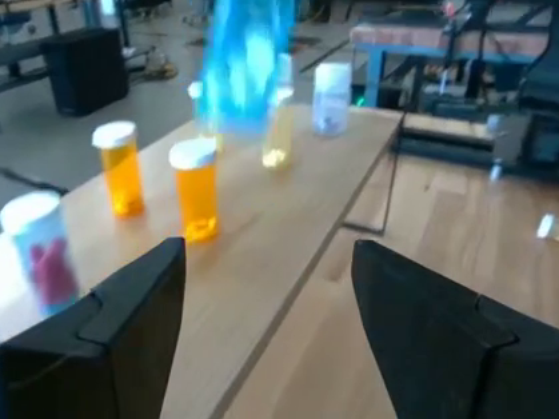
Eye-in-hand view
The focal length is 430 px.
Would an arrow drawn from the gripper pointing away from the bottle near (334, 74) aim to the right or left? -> left
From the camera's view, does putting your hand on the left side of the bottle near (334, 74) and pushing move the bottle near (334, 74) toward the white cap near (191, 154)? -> no
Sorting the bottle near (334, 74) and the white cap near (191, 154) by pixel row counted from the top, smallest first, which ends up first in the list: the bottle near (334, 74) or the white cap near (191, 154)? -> the bottle
